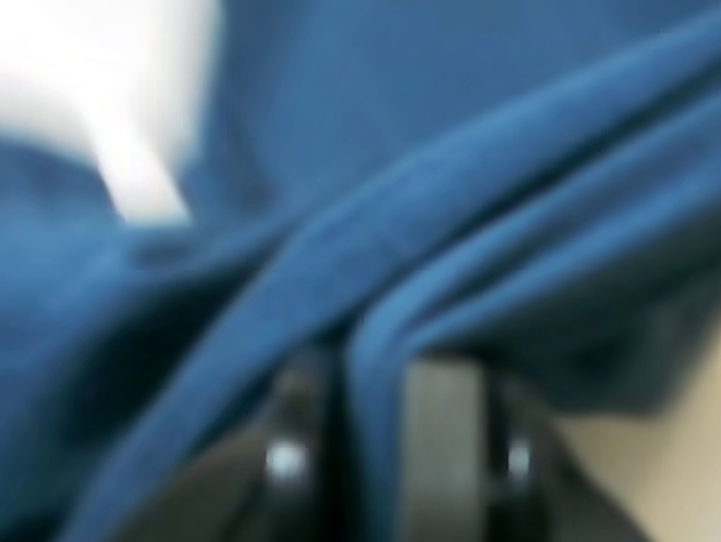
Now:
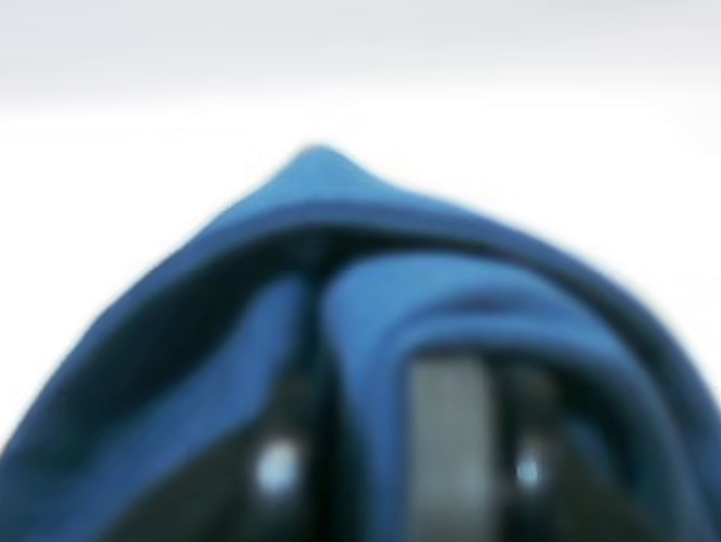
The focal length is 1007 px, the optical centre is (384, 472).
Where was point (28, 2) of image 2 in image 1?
out of view
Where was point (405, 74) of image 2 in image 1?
out of view
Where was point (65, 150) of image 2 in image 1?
out of view
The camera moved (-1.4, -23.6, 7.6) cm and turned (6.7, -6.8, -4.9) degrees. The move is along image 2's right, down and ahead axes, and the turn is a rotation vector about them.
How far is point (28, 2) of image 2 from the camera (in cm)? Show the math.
In image 1: out of view, so can't triangulate
Depth ≈ 35.0 cm
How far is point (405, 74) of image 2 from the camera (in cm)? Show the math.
In image 1: out of view, so can't triangulate
Depth ≈ 35.5 cm
